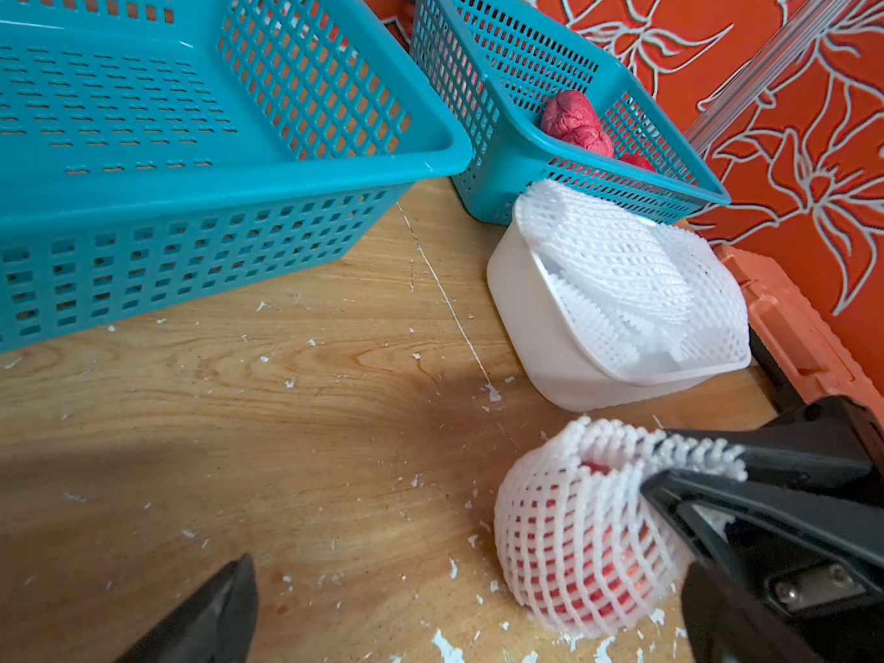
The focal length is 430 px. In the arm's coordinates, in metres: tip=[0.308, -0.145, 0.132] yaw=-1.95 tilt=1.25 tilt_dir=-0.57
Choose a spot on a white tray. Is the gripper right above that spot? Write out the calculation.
White tray: pixel (542, 337)
Where the gripper would land: (328, 656)
Error right in the picture ≈ 0.095 m
Error up in the picture ≈ 0.167 m
Picture right, in the arm's axes = (cos(yaw), sin(yaw)) = (cos(-1.95), sin(-1.95)) = (-0.370, -0.929)
Picture up, in the arm's axes = (-sin(yaw), cos(yaw)) = (0.929, -0.370)
Move = error right * picture right + error up * picture up = 0.095 * (-0.370, -0.929) + 0.167 * (0.929, -0.370) = (0.120, -0.150) m
Goal = tip + move = (0.308, -0.145) + (0.120, -0.150) = (0.428, -0.295) m
Length of the move = sqrt(0.120^2 + (-0.150)^2) = 0.192 m
Lined up (within 0.02 m)? 0.192 >= 0.02, so no
